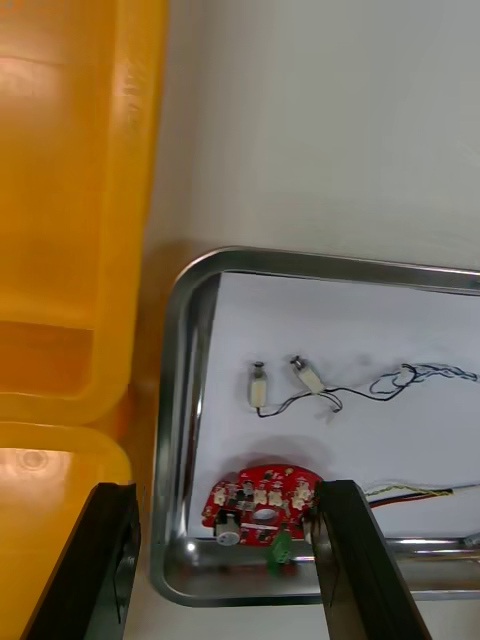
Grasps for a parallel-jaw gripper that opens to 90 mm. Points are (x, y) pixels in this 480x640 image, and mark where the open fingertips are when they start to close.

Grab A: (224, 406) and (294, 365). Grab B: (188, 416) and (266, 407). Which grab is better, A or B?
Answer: A

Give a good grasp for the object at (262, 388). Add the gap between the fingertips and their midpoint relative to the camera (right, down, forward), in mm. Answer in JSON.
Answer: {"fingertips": [[230, 393], [281, 387]], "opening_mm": 33, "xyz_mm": [17, 52, 254]}

